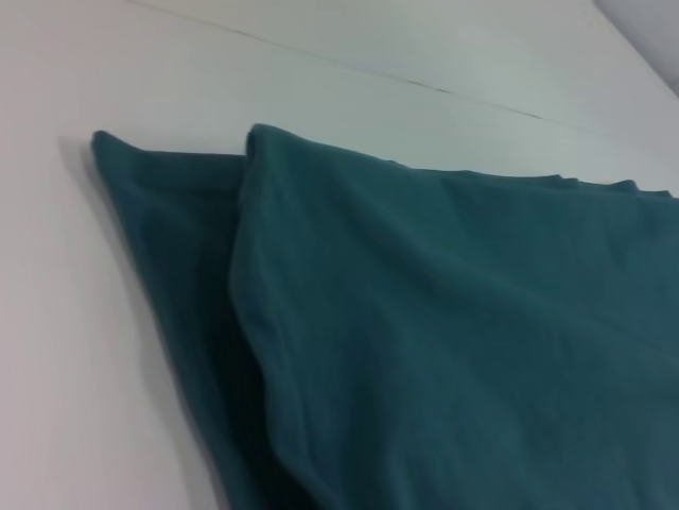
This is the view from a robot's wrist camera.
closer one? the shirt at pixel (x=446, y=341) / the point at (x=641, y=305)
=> shirt at pixel (x=446, y=341)
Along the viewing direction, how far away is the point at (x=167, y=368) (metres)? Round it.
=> 0.22
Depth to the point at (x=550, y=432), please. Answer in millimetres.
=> 291
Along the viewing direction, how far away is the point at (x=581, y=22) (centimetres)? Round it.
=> 89
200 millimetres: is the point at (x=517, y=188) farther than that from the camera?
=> yes
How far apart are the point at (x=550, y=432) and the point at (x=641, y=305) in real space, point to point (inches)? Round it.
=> 7
